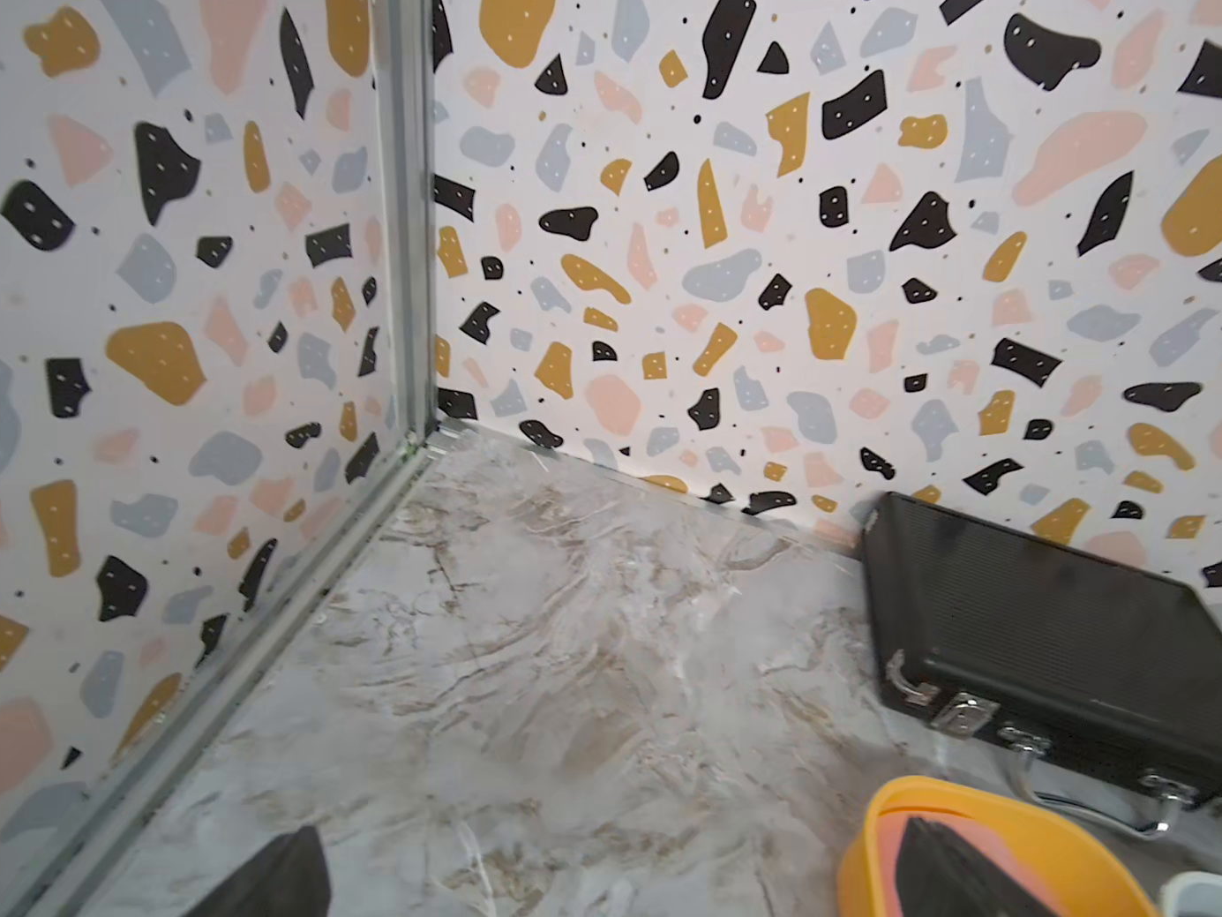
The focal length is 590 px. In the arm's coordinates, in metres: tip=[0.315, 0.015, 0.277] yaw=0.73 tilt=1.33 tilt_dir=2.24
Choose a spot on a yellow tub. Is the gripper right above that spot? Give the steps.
Yellow tub: pixel (1060, 862)
Going straight down, the gripper lands: below the image
Error right in the image ≈ 0.322 m
Error up in the image ≈ 0.102 m
Image right, in the arm's axes = (cos(yaw), sin(yaw)) = (cos(0.73), sin(0.73)) = (0.745, 0.667)
Image up, in the arm's axes = (-sin(yaw), cos(yaw)) = (-0.667, 0.745)
Move = error right * image right + error up * image up = 0.322 * (0.745, 0.667) + 0.102 * (-0.667, 0.745) = (0.172, 0.291) m
Goal = tip + move = (0.315, 0.015) + (0.172, 0.291) = (0.487, 0.306) m
Length of the move = sqrt(0.172^2 + 0.291^2) = 0.338 m
Lined up (within 0.02 m)? 0.338 >= 0.02, so no
